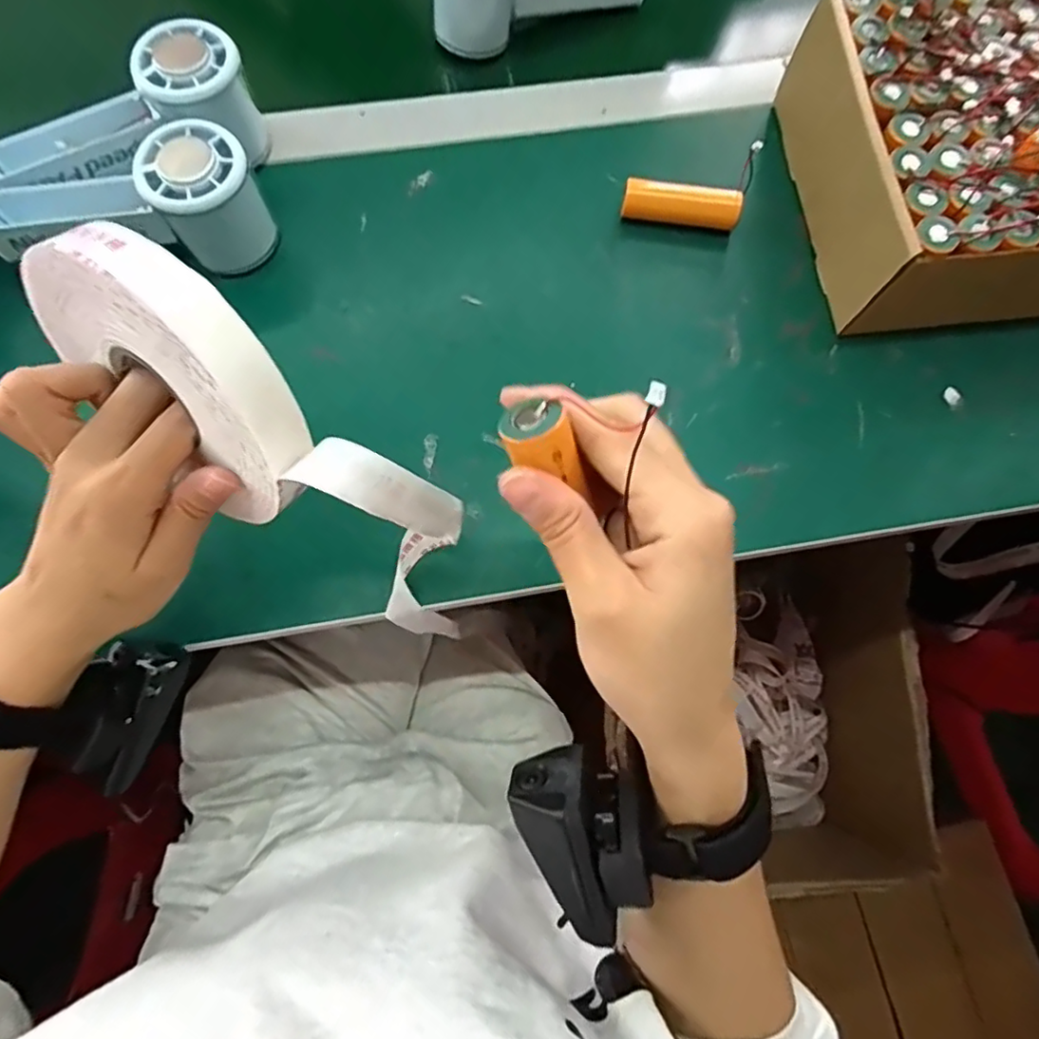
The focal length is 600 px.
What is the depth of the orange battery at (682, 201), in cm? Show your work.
Opposite edges: (623, 198), (741, 212)
True size: about 7.5 cm
Size in the image = sqrt((741 - 623)^2 + (212 - 198)^2) = 119 px
Distance from the camera = focal length * true size / size in the image = 600 * 7.5 / 119 = 37.8 cm
